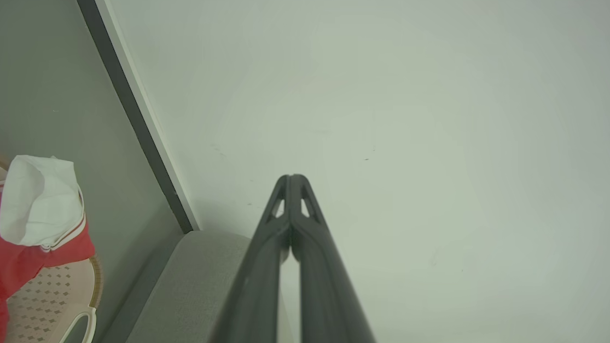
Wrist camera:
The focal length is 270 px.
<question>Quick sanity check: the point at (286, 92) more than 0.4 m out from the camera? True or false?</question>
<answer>true</answer>
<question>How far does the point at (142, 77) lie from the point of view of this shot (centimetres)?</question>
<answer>55.6 cm</answer>
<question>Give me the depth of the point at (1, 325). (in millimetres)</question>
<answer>304 mm</answer>
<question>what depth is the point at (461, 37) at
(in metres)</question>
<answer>0.529 m</answer>
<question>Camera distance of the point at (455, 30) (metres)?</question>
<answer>0.521 m</answer>
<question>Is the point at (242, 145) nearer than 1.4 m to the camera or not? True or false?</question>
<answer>true</answer>
